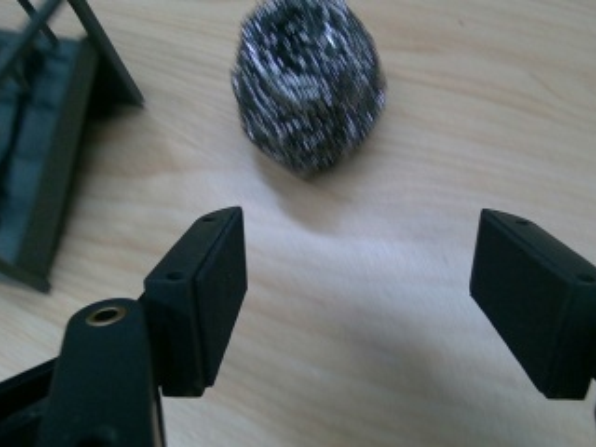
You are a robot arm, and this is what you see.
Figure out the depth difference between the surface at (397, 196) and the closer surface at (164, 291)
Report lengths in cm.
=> I'd say 9.0 cm.
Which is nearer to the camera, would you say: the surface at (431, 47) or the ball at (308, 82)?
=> The ball at (308, 82) is nearer the lens.
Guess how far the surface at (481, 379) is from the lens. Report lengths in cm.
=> Around 12.8 cm.
